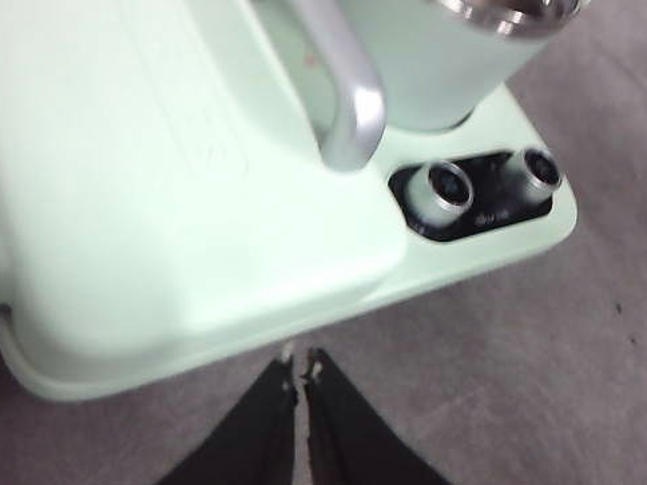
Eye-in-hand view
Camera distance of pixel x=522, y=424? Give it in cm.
36.9
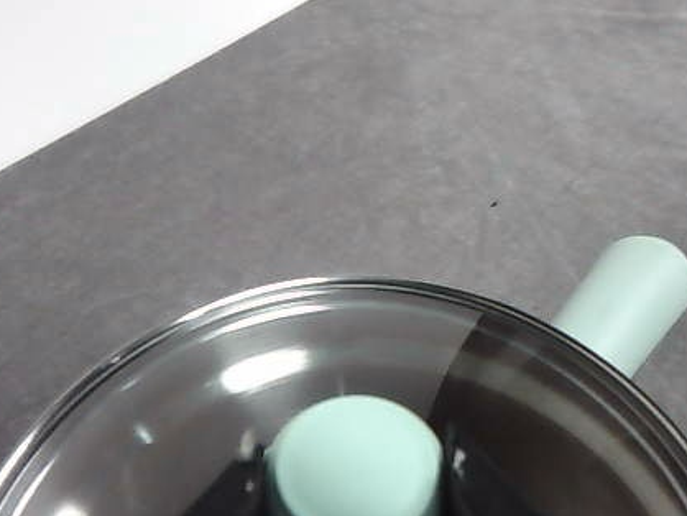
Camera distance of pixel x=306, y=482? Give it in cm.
11.1
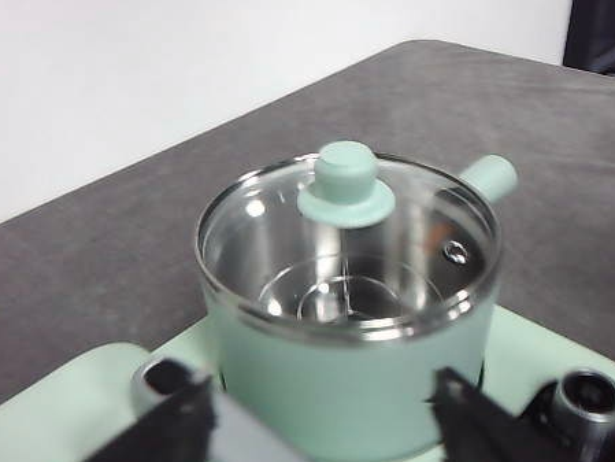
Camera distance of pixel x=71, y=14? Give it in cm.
59.7
